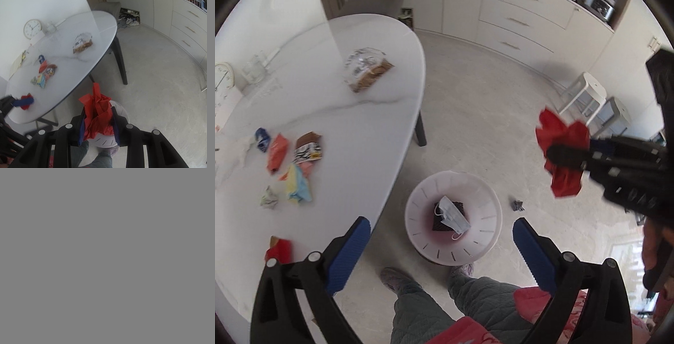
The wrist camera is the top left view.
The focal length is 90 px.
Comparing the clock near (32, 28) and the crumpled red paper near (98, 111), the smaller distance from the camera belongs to the crumpled red paper.
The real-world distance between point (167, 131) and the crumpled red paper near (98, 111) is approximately 1029 millimeters.
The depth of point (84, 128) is 85 millimeters.
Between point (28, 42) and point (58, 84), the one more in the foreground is point (58, 84).
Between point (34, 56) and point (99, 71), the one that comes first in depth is point (34, 56).
